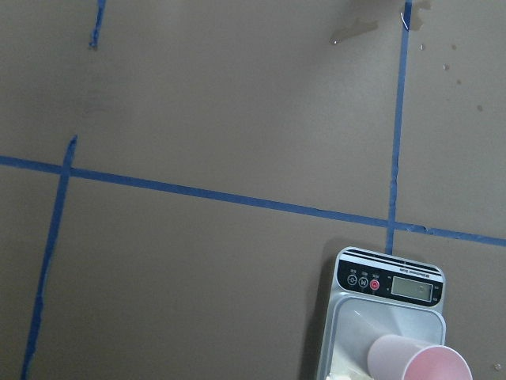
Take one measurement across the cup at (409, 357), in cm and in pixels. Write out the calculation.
True size ≈ 9.7 cm
Edges: (368, 357), (462, 357)
Size in the image = 462 - 368 = 94 px
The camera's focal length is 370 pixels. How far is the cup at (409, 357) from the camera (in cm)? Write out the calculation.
Distance = focal length · true size / size in the image = 370 · 9.7 / 94 = 38.2 cm
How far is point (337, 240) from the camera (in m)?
0.462
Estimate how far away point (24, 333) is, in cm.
38.8
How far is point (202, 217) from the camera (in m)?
0.434
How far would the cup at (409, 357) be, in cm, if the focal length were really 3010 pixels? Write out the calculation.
Distance = focal length · true size / size in the image = 3010 · 9.7 / 94 = 310.6 cm
